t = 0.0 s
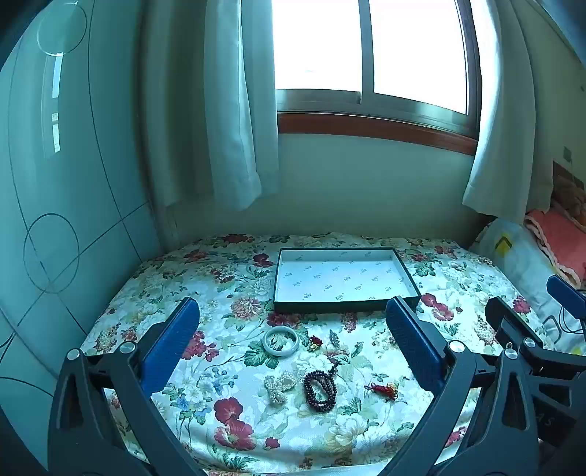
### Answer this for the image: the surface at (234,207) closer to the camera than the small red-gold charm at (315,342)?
no

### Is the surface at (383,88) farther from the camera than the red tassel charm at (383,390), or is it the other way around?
surface at (383,88)

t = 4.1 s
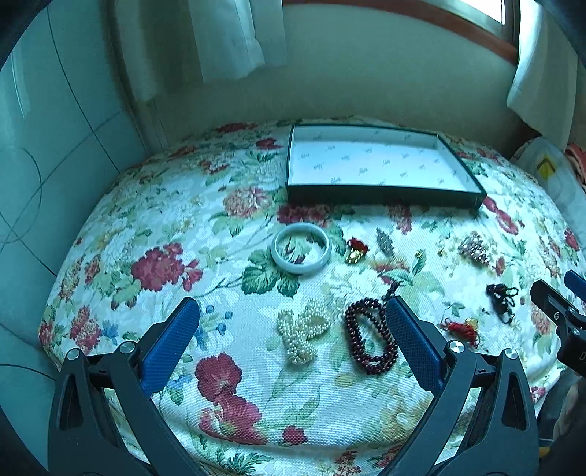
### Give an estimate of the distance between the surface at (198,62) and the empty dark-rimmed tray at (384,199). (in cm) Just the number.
59.3

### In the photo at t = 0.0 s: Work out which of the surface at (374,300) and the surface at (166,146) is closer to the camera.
surface at (374,300)

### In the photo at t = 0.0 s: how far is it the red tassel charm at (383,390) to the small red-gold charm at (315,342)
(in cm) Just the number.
15.8

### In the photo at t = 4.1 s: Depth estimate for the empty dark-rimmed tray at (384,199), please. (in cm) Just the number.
29.4

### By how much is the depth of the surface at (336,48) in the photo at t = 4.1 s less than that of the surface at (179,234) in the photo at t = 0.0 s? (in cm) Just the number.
44.6

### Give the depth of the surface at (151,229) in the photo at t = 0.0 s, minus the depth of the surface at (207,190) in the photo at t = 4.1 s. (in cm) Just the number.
42.2

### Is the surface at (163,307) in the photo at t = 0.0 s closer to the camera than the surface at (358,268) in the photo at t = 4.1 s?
no

